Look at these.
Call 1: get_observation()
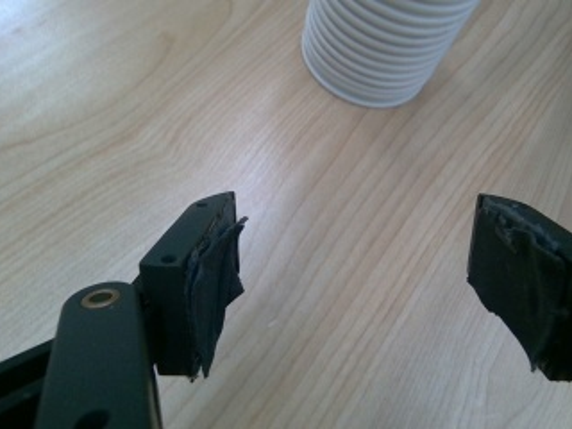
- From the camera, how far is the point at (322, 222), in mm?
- approximately 171 mm
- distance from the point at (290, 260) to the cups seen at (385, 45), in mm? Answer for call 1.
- approximately 100 mm
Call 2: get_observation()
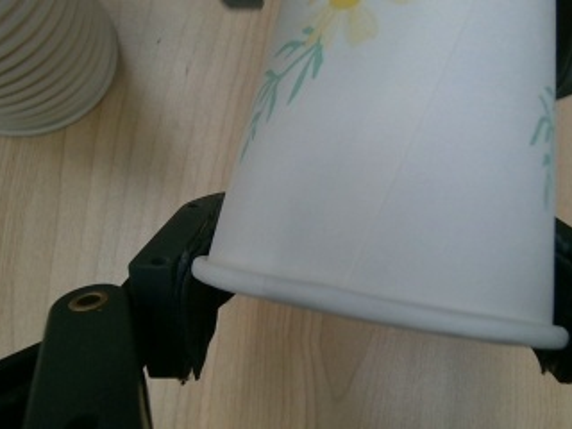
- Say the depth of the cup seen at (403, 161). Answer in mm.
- approximately 54 mm
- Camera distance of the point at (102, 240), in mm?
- approximately 158 mm
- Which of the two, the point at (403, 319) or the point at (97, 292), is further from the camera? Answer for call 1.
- the point at (403, 319)
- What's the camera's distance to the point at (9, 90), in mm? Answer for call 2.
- approximately 131 mm
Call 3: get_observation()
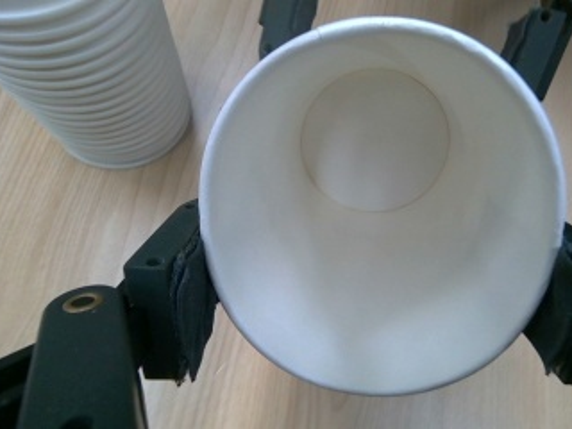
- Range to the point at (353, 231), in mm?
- approximately 120 mm
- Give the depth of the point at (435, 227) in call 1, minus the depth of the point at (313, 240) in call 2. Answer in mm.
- 119 mm
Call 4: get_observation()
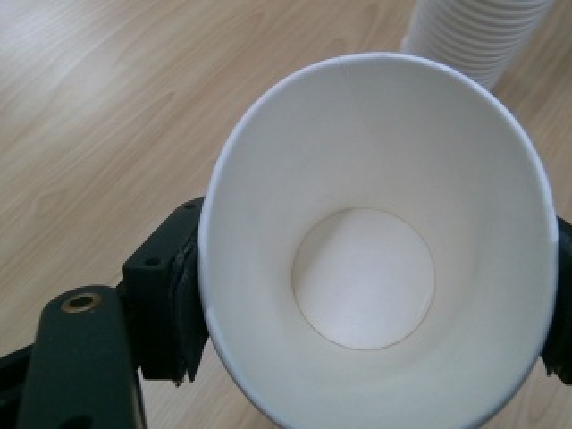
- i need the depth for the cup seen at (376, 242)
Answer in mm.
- approximately 128 mm
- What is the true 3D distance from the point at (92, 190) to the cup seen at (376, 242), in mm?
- approximately 182 mm
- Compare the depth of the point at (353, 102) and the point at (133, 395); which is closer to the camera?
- the point at (133, 395)
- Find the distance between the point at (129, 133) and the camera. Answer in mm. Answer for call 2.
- approximately 164 mm
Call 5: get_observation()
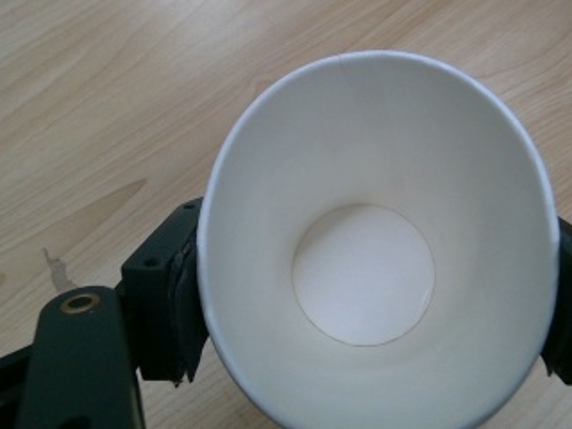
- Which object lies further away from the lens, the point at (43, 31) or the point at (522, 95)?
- the point at (43, 31)
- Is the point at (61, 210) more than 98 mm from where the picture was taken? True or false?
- true
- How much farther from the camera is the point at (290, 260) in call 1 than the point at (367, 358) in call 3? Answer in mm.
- 76 mm
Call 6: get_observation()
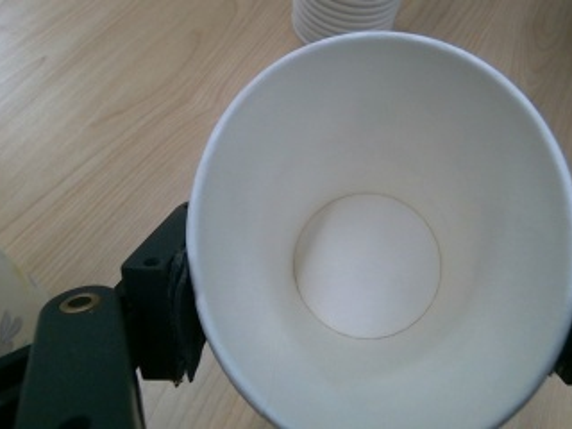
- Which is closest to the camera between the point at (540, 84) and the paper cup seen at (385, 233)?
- the paper cup seen at (385, 233)
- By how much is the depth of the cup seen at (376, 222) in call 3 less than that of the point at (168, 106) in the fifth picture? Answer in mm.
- 71 mm
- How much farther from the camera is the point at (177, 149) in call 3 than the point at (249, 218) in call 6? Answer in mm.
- 123 mm
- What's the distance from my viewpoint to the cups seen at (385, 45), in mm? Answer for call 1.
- approximately 164 mm
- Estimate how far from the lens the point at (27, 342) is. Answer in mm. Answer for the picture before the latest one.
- approximately 167 mm
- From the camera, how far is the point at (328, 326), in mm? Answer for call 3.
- approximately 91 mm
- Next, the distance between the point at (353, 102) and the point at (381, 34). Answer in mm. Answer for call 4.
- approximately 239 mm
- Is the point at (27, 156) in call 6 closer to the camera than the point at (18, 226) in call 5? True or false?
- false
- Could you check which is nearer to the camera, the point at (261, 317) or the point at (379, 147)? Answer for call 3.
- the point at (261, 317)
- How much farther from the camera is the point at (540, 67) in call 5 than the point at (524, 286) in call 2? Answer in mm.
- 134 mm
